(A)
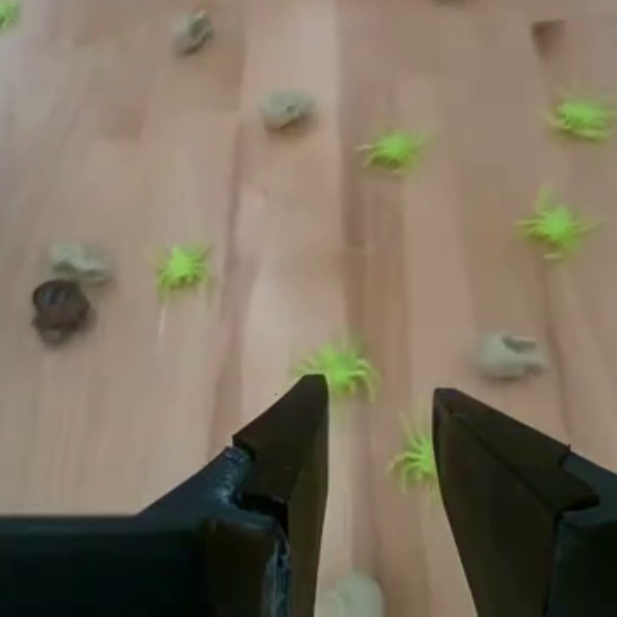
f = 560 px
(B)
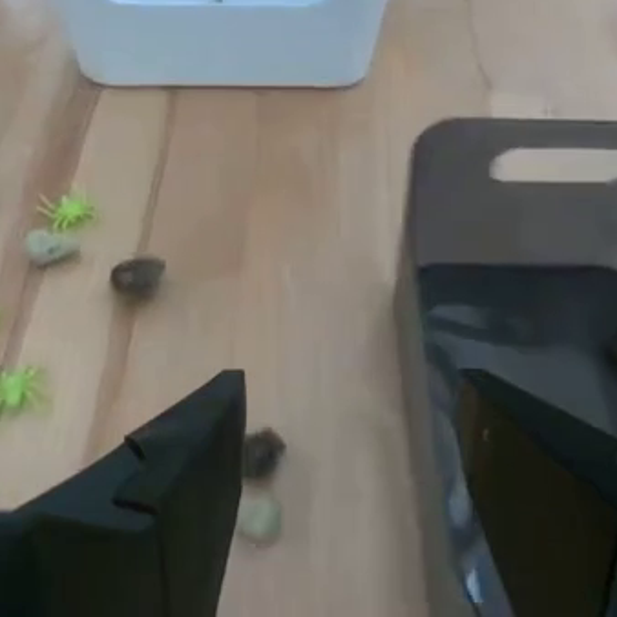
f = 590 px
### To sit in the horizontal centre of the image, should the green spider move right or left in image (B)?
right

